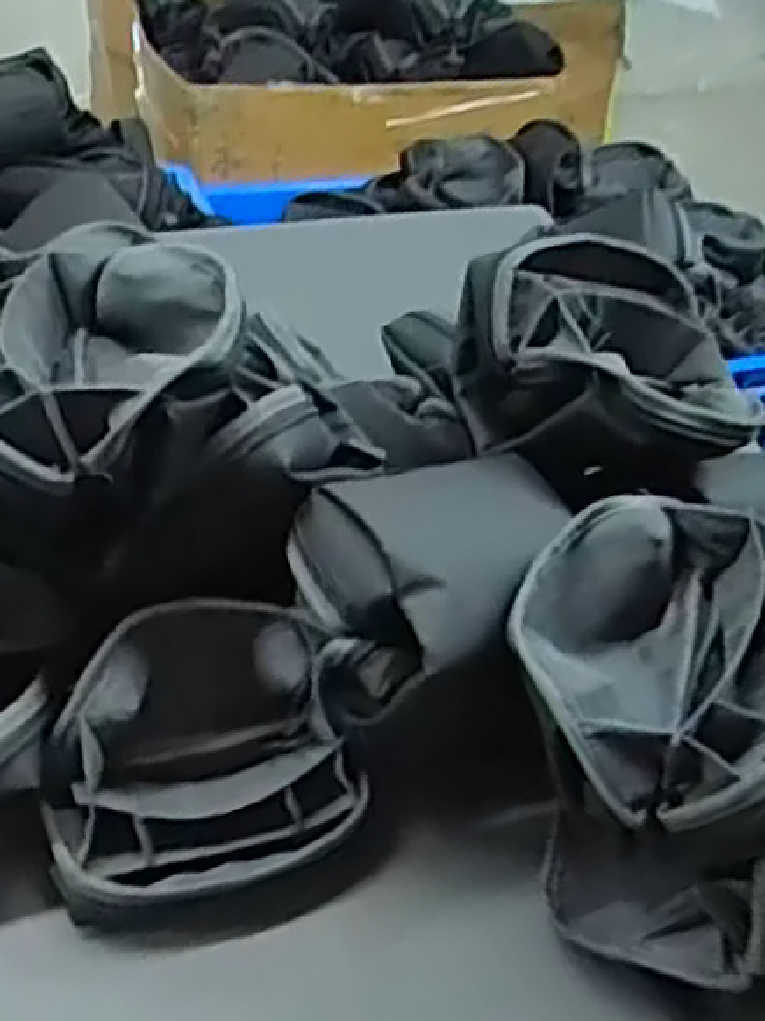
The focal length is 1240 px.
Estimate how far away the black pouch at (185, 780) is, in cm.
64.1
